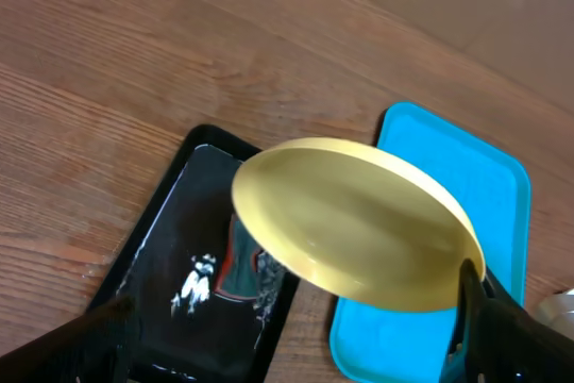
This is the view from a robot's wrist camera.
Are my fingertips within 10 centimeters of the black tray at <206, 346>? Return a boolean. false
